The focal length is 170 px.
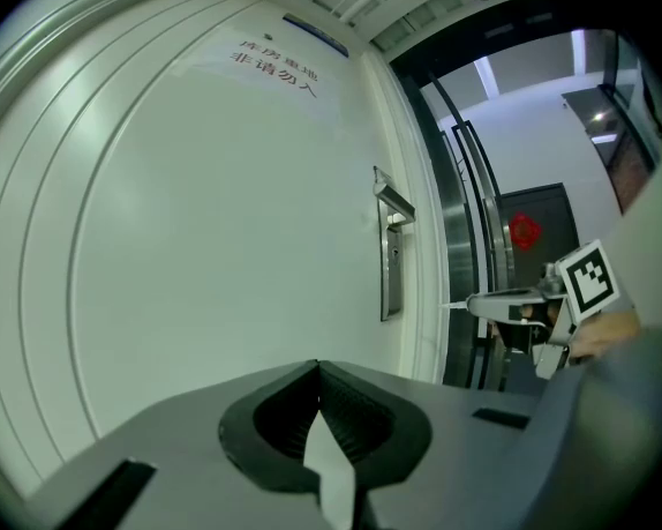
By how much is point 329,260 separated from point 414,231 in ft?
0.84

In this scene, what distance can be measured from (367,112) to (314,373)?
0.61m

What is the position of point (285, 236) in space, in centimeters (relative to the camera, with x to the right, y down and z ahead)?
(-5.8, -3.7, 21.4)

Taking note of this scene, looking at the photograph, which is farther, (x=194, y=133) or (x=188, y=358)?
(x=194, y=133)

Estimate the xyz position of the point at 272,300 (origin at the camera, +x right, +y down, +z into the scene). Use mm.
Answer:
(-68, 42, 194)

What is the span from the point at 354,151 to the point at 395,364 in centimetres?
46.4

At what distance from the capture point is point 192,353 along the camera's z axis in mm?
130

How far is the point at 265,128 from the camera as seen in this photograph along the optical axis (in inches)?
8.27

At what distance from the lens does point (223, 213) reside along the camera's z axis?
16.8 cm

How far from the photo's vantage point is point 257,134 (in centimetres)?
20.2

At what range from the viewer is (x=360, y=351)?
0.28 meters

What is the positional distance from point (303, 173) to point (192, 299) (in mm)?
223

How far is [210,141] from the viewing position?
0.527 feet

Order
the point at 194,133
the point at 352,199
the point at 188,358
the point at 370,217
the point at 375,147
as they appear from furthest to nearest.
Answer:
the point at 375,147
the point at 370,217
the point at 352,199
the point at 194,133
the point at 188,358

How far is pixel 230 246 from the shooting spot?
6.70 inches

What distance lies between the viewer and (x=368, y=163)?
35.9 cm

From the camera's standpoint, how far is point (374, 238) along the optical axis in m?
0.33

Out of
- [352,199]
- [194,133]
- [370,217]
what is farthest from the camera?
[370,217]

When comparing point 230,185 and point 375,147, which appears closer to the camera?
point 230,185

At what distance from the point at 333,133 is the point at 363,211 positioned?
171 millimetres

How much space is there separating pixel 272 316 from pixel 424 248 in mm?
373

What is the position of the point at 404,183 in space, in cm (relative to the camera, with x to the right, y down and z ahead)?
(19.0, -21.1, 41.2)

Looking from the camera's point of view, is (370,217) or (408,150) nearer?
(370,217)
